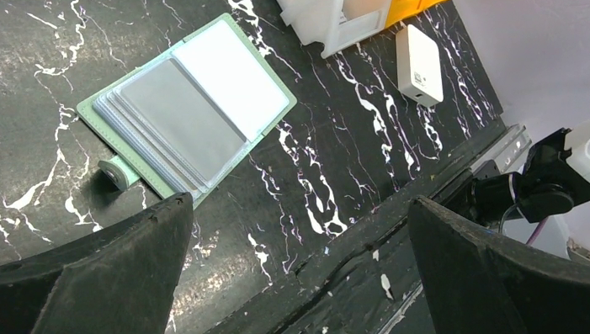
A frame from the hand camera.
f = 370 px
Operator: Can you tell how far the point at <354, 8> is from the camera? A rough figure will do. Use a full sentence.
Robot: Along the camera's viewing axis, the point at <354, 8> is 43 cm out.
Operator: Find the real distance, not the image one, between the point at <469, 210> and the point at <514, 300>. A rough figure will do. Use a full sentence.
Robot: The point at <469, 210> and the point at <514, 300> are 46 cm apart.
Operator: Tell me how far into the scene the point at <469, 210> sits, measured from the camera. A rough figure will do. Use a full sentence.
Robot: In this image, the depth of the point at <469, 210> is roughly 49 cm.
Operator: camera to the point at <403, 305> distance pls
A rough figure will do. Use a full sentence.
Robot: Seen from the camera, the point at <403, 305> lies at a depth of 37 cm.
